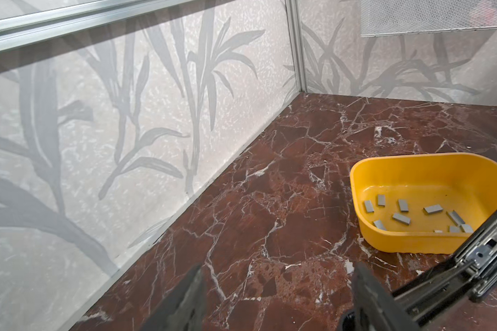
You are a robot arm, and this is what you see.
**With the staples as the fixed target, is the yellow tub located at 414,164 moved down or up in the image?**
down

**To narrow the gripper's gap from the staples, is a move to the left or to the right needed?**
right

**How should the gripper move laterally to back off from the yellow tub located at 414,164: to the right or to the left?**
left

